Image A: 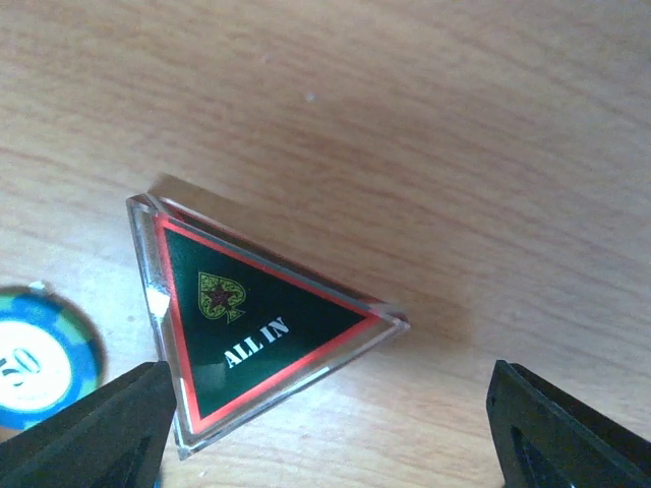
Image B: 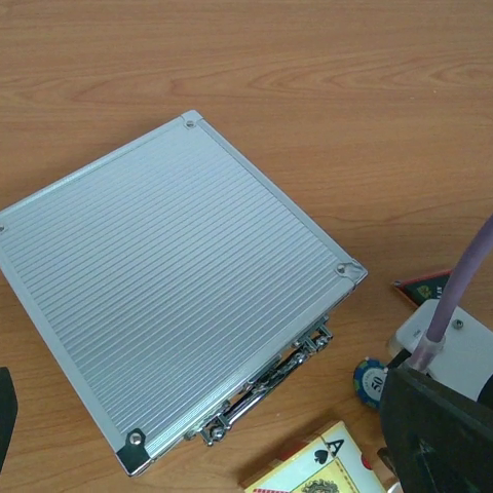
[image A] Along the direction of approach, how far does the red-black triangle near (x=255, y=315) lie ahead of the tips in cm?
about 1 cm

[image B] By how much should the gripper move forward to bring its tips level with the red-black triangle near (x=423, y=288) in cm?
about 26 cm

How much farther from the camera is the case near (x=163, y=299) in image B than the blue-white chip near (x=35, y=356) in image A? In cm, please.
16 cm

